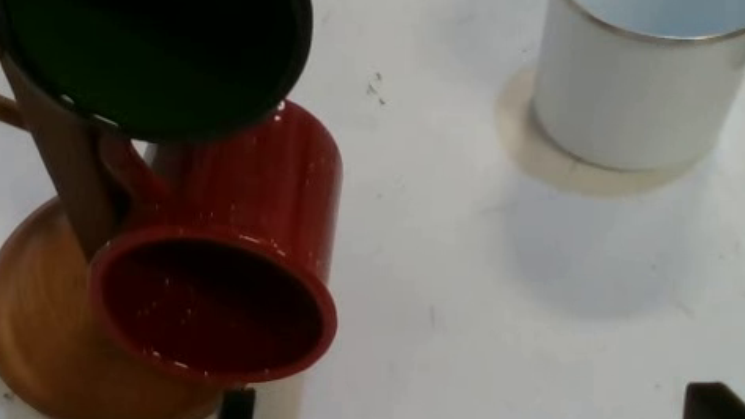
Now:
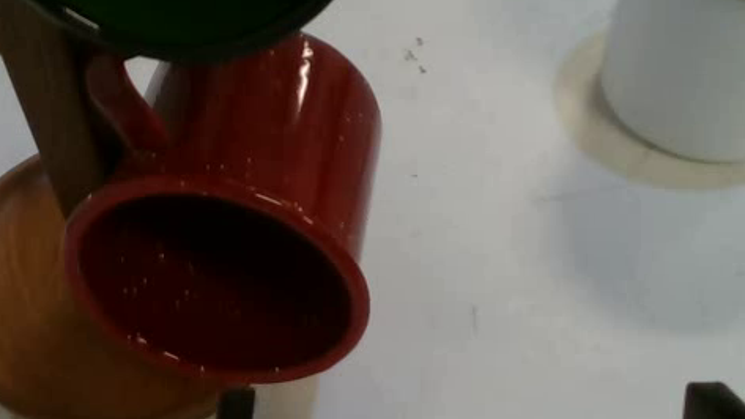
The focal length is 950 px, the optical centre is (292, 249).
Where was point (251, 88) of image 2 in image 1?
[232, 146]
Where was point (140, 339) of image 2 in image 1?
[154, 352]
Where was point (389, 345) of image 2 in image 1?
[362, 344]
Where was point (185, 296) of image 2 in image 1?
[188, 315]
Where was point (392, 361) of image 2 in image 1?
[365, 357]
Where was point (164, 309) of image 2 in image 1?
[172, 326]
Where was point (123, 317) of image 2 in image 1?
[138, 335]
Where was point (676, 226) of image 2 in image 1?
[601, 228]
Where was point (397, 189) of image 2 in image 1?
[364, 209]
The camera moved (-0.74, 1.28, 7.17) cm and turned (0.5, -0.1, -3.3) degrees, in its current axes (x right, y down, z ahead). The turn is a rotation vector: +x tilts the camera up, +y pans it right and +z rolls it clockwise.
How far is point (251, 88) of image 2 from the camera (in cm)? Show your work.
Same point in image 1: (232, 146)
Lens distortion: small
Corrected for the turn = (232, 146) rotated by (-0.5, 0.1, 3.3) degrees = (240, 151)
Parallax in y = 151 - 88 = 63 px
Pixels from centre = 151 - 249 = -98 px
Depth = (focal length · move down - pixels from centre · move ahead) / parallax = (950 · 1.28 - (-98) · 7.17) / 63 = (1216 - (-702.66)) / 63 = 1918.66 / 63 = 30.5 cm
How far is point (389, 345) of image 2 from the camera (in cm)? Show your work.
Same point in image 1: (362, 344)
Lens distortion: small
Corrected for the turn = (362, 344) rotated by (-0.5, 0.1, 3.3) degrees = (358, 356)
Parallax in x = 358 - 389 = -31 px
Pixels from centre = 358 - 292 = 66 px
Depth = (focal length · move right - pixels from centre · move ahead) / parallax = (950 · (-0.74) - 66 · 7.17) / (-31) = (-703 - 473.22) / (-31) = -1176.22 / (-31) = 37.9 cm
